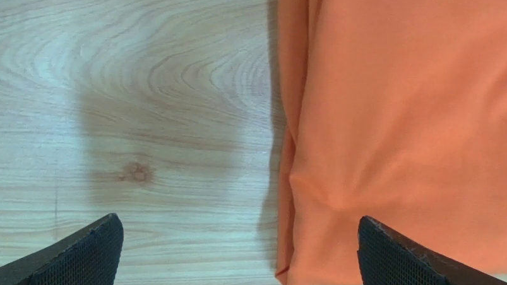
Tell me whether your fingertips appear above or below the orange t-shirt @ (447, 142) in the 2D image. Below.
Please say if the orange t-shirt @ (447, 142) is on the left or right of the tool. Right.
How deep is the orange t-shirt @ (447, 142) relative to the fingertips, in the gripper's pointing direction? 3.0 inches.
